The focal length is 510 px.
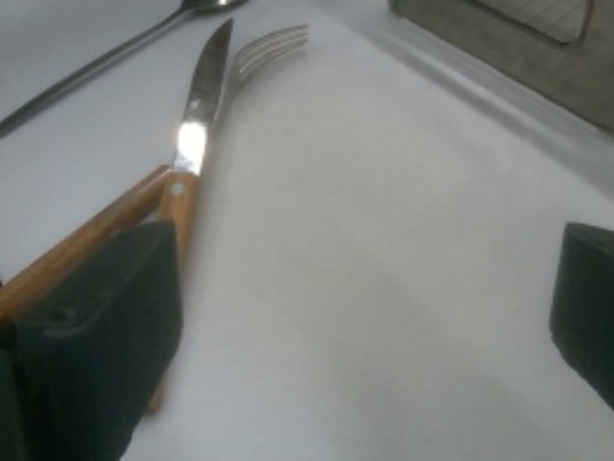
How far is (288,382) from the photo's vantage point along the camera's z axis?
0.592 ft

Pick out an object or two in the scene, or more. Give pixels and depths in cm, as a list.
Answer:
- spoon (130, 45): 30.3 cm
- wood-handled knife (196, 132): 23.5 cm
- fork (276, 45): 26.8 cm

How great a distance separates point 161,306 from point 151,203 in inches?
5.82

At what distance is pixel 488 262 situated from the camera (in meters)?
0.19

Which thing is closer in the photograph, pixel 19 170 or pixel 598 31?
pixel 598 31

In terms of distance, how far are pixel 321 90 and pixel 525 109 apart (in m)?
0.10

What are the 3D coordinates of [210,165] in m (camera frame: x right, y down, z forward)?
(-0.045, -0.031, 0.241)

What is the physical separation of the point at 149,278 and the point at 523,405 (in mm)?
134

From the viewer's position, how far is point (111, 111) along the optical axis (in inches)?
10.82

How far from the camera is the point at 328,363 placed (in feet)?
0.59

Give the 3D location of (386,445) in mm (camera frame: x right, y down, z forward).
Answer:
(26, 69, 164)

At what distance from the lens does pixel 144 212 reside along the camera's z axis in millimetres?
227

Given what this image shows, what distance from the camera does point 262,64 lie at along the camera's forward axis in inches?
10.67

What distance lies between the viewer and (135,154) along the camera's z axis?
0.25 m

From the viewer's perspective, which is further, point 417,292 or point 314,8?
point 314,8

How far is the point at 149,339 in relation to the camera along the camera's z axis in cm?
8.2

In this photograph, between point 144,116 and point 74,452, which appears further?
point 144,116

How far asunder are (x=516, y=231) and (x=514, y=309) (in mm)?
33
